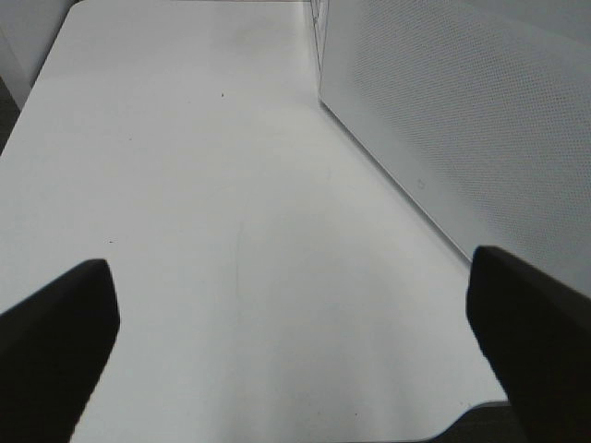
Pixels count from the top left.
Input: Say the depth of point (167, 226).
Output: 42.9 cm
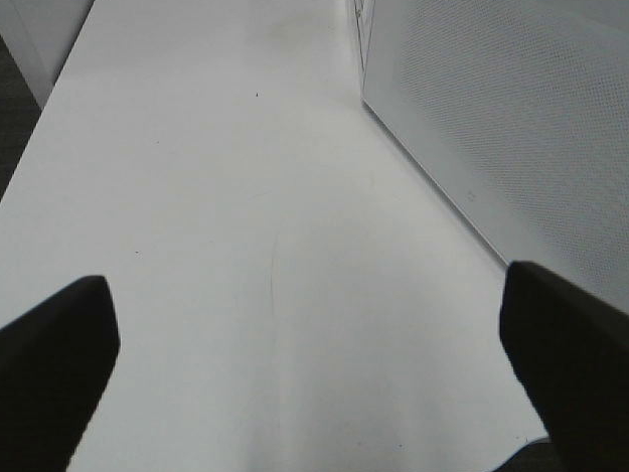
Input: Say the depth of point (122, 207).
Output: 45.7 cm
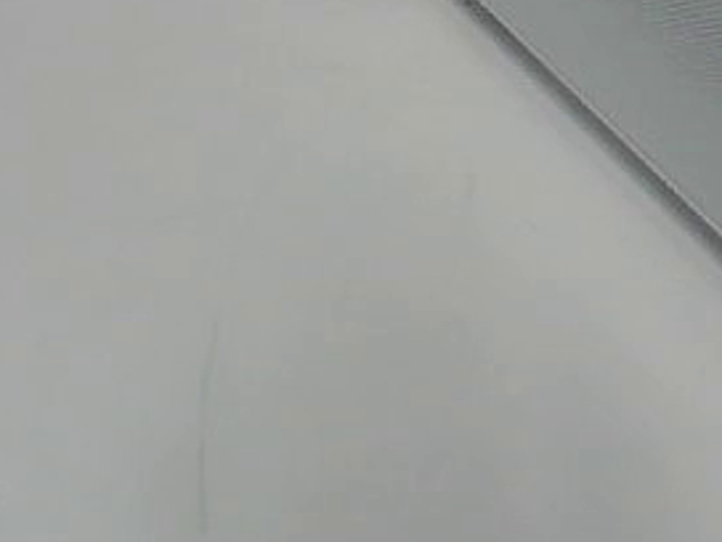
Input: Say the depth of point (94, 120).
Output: 49.8 cm
